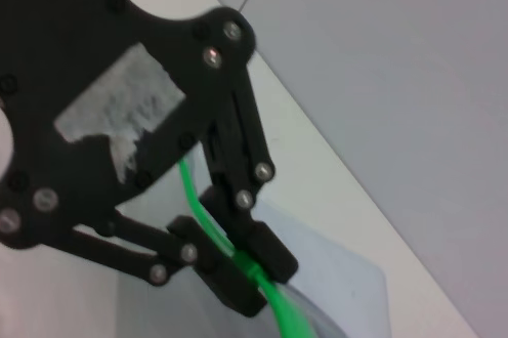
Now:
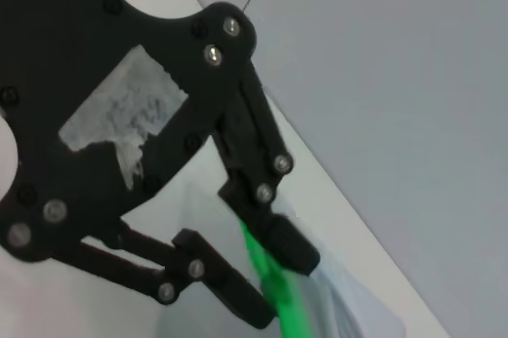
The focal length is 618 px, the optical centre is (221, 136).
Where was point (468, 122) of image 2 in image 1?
[479, 108]
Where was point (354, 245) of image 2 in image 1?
[364, 233]
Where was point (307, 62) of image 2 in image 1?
[315, 50]
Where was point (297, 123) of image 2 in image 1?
[305, 111]
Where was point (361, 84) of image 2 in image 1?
[369, 71]
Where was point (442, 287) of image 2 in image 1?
[453, 275]
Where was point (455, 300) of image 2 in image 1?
[465, 288]
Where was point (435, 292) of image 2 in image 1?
[446, 280]
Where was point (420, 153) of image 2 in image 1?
[430, 140]
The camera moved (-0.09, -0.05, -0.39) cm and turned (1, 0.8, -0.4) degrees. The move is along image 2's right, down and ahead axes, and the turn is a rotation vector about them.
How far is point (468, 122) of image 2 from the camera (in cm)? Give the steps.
In image 1: (479, 108)
Lens distortion: small
Corrected for the turn = (479, 108) rotated by (-1, -0.8, 0.4) degrees = (469, 121)
Parallax in x = 469 - 468 = 1 px, too small to triangulate
Estimated depth: about 43.2 cm
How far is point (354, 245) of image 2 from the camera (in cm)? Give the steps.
In image 1: (364, 233)
Lens distortion: small
Corrected for the turn = (364, 233) rotated by (-1, -0.8, 0.4) degrees = (355, 245)
Parallax in x = 355 - 354 = 1 px, too small to triangulate
Estimated depth: about 49.5 cm
